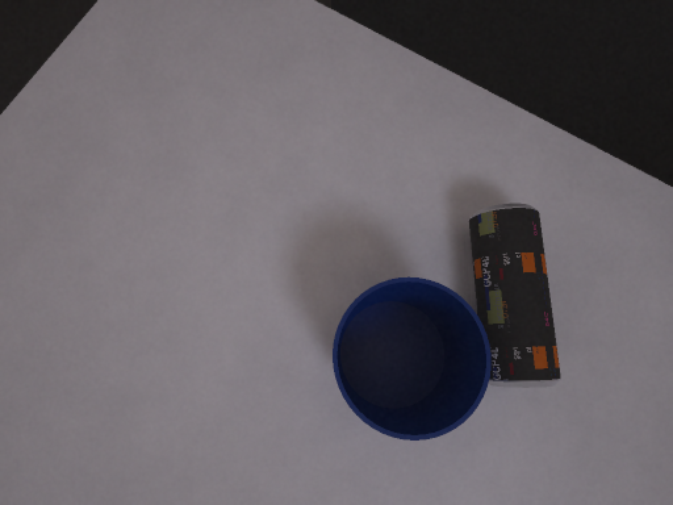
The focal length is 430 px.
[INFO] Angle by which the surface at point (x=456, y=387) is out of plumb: 2°
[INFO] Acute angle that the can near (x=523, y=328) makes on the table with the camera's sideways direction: 89°
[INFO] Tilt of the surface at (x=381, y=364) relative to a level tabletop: 0°
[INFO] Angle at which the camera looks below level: 78°
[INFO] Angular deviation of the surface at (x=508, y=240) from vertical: 71°
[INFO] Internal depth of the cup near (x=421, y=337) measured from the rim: 9.0 centimeters
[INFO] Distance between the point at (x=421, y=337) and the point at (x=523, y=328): 8.1 centimeters
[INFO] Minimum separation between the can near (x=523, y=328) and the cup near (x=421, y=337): 1.9 centimeters
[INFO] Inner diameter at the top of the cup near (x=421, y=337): 9.0 centimeters
